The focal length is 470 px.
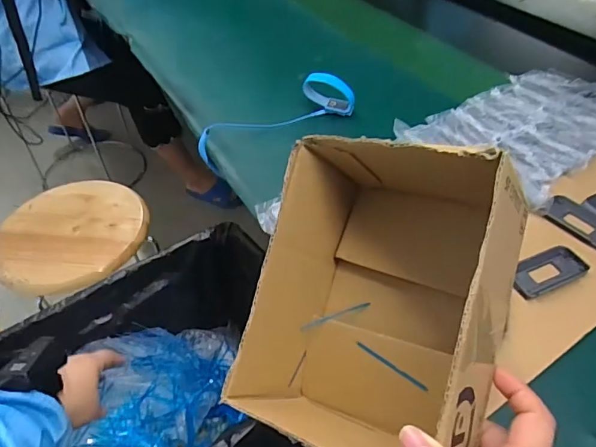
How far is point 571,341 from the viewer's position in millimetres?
405

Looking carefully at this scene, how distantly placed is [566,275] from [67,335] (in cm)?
61.7

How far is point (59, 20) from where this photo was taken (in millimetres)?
1230

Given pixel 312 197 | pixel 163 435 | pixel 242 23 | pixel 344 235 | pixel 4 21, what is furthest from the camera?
pixel 4 21

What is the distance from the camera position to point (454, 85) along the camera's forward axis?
2.375ft

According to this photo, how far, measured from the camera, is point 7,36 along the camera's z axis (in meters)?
1.21

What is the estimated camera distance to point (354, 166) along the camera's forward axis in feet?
1.20

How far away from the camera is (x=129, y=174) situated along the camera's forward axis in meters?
1.69

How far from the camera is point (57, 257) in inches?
34.44

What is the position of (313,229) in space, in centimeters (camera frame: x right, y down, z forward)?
(1.3, 0.5, 37.9)

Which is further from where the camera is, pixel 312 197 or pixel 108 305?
pixel 108 305

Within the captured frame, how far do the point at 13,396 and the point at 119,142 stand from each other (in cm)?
150.8

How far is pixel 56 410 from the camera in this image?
1.392 feet

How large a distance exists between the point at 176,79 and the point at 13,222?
0.45 metres

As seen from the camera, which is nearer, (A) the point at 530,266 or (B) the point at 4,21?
(A) the point at 530,266

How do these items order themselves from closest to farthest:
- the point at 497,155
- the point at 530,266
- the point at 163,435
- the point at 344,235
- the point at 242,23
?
the point at 497,155
the point at 344,235
the point at 530,266
the point at 163,435
the point at 242,23

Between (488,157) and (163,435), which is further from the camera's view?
(163,435)

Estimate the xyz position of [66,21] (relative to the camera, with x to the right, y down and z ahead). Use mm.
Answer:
(-616, -538, 1244)

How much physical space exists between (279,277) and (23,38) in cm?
122.0

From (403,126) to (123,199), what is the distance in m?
0.63

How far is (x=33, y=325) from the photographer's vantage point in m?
0.61

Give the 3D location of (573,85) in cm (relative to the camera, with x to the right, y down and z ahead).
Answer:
(39.5, -19.8, 66.9)

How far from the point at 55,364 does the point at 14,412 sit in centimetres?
7.1
